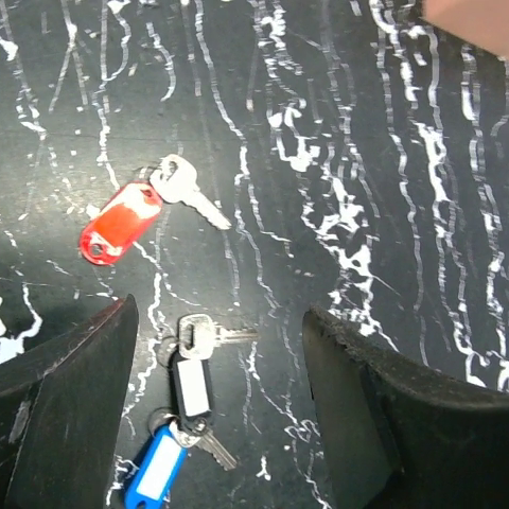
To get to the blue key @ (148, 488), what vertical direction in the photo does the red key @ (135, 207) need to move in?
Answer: Down
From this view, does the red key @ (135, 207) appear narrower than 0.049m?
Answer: Yes
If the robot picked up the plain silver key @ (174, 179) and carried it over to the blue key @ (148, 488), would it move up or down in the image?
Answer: Down
